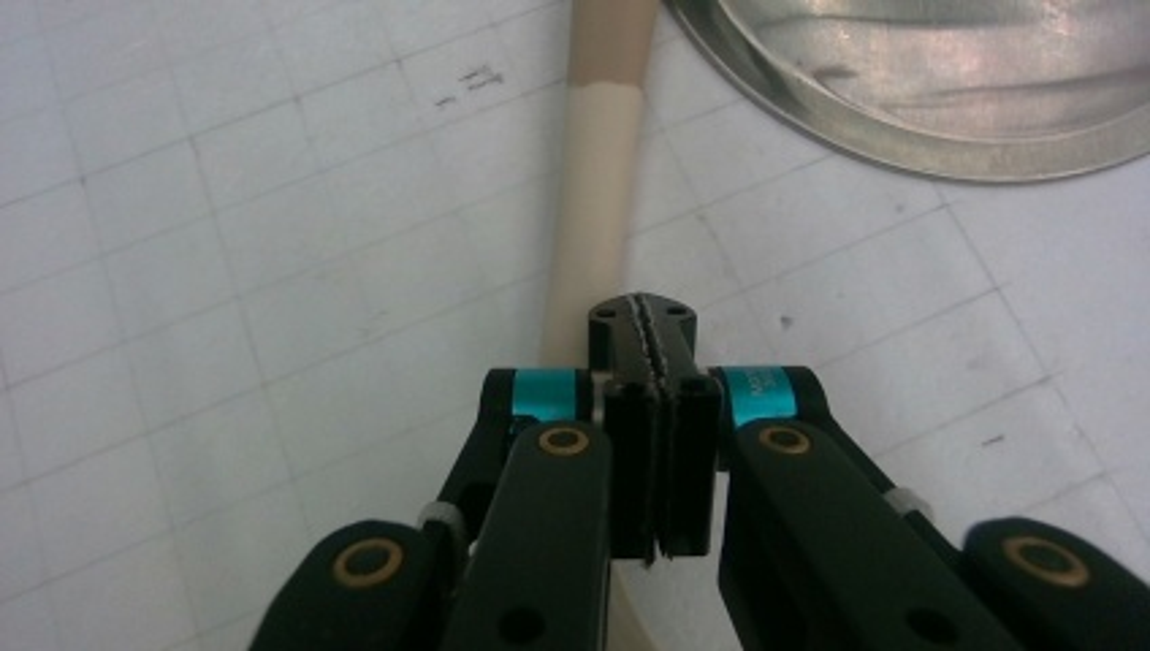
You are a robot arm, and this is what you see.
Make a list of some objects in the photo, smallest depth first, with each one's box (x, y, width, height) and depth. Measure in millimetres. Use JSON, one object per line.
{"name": "round metal lid", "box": [670, 0, 480, 182], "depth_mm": 119}
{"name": "beige wooden stick", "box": [540, 0, 119, 651], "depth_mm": 120}

